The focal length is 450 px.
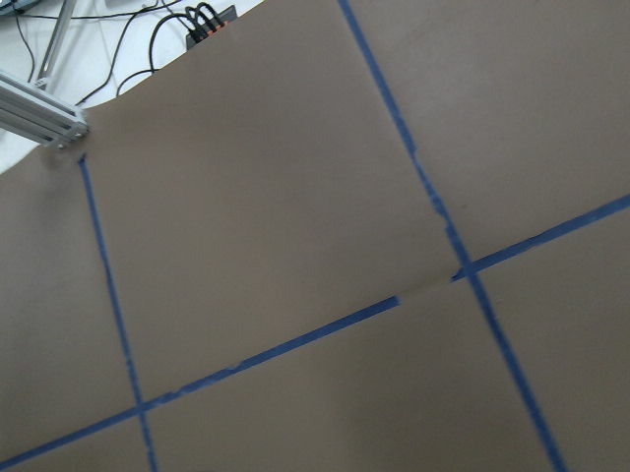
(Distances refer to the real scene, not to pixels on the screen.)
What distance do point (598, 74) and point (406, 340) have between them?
30.5 cm

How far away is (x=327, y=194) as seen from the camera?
0.491 meters

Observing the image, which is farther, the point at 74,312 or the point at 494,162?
the point at 74,312

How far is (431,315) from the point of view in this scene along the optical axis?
432mm

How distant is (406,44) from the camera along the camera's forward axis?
1.604ft

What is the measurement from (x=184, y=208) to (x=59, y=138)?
0.714 feet

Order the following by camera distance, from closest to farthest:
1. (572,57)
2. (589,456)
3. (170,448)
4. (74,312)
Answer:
(589,456) → (572,57) → (170,448) → (74,312)

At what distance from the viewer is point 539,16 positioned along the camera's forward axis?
44.5 cm

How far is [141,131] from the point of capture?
0.598 meters

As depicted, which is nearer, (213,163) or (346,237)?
(346,237)

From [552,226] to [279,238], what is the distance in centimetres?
27.0

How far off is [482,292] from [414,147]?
0.159 metres

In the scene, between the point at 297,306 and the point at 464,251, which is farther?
the point at 297,306

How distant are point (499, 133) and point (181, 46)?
1.743 feet

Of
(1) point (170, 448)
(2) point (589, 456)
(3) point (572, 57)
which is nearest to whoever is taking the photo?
(2) point (589, 456)

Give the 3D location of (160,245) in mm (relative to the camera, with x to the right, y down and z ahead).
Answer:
(-190, 13, 556)

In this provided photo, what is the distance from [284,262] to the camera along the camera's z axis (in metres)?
0.495

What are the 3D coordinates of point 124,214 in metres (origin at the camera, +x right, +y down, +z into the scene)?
(-0.246, -0.025, 0.584)

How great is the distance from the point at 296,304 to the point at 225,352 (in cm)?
9.8

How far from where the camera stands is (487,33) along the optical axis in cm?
46.0

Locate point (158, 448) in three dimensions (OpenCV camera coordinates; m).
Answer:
(-0.176, 0.240, 0.509)

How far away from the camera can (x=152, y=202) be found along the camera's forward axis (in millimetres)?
572

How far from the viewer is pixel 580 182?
1.337ft
